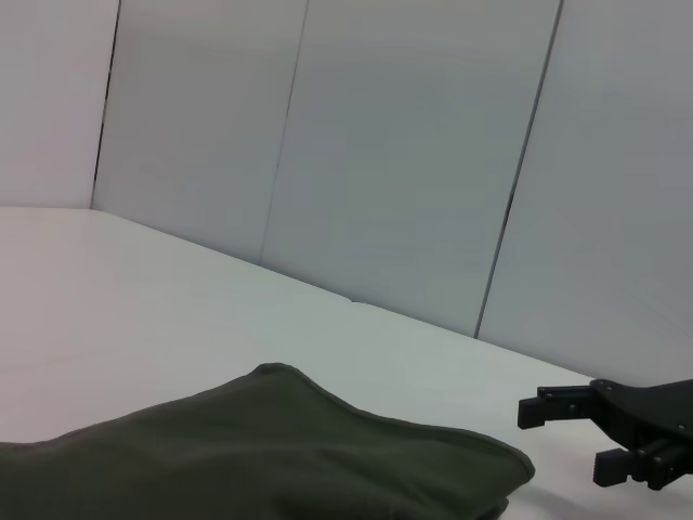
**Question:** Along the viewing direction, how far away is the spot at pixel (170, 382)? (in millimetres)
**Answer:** Maybe 533 mm.

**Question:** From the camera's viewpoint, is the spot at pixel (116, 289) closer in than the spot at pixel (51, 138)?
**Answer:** yes

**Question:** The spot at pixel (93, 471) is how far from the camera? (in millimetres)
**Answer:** Roughly 386 mm from the viewpoint.

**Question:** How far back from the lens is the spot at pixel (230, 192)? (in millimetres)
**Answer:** 1077 mm from the camera.

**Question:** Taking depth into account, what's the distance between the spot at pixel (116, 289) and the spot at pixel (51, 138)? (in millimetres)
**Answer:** Just about 479 mm.

